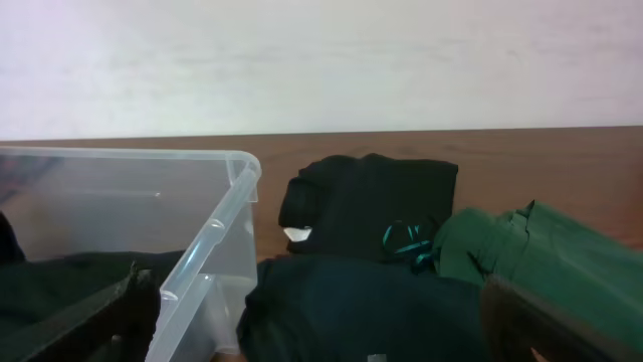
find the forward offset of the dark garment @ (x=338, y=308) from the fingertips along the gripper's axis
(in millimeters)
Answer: Roughly 108 mm.
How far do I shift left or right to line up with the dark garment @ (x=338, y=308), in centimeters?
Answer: 1.4 cm right, approximately.
